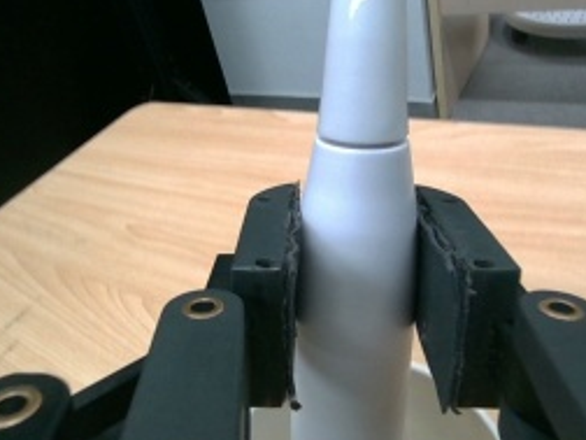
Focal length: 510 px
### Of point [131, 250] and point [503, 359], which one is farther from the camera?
Point [131, 250]

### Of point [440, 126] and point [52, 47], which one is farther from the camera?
Point [52, 47]

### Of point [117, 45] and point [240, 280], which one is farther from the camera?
Point [117, 45]

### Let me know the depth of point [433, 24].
Approximately 129.5 cm

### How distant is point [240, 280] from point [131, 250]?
Approximately 32.5 cm

